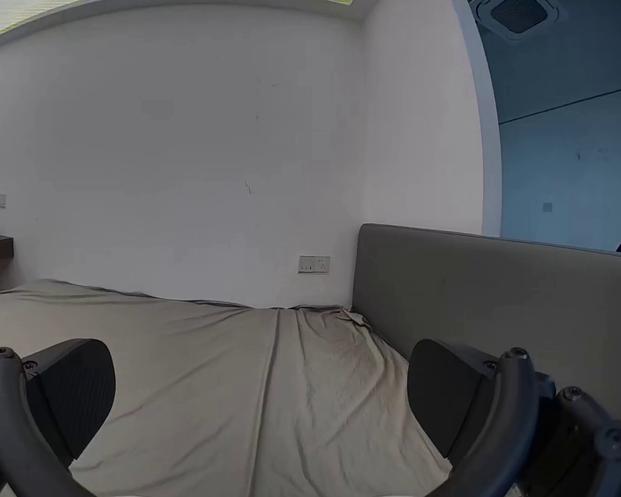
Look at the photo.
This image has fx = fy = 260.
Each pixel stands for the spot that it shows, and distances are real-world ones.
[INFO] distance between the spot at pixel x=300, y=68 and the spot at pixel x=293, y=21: 0.37 meters
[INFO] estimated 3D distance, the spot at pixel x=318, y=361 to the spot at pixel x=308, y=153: 1.06 meters
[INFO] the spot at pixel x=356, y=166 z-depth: 1.49 meters
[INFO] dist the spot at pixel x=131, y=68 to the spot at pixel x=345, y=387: 1.93 meters
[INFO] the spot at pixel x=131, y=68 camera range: 1.06 meters
